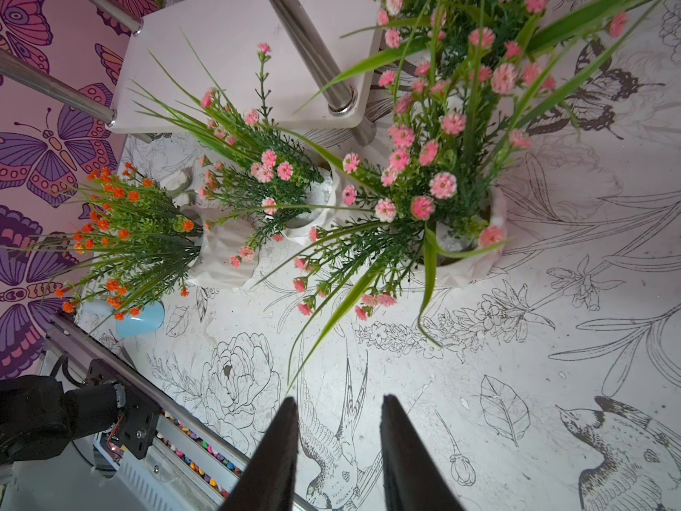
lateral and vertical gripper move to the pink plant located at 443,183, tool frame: right: 4.6 centimetres, up: 5.5 centimetres
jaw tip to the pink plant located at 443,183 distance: 9.8 centimetres
